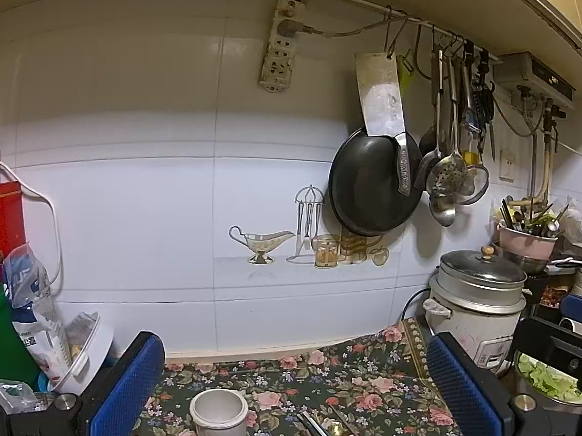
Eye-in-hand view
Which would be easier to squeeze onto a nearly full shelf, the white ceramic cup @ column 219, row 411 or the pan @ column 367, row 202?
The white ceramic cup
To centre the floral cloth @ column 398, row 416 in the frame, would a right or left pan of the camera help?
Right
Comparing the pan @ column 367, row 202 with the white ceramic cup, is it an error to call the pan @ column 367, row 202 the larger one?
No
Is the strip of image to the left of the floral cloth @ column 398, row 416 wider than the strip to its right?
Yes
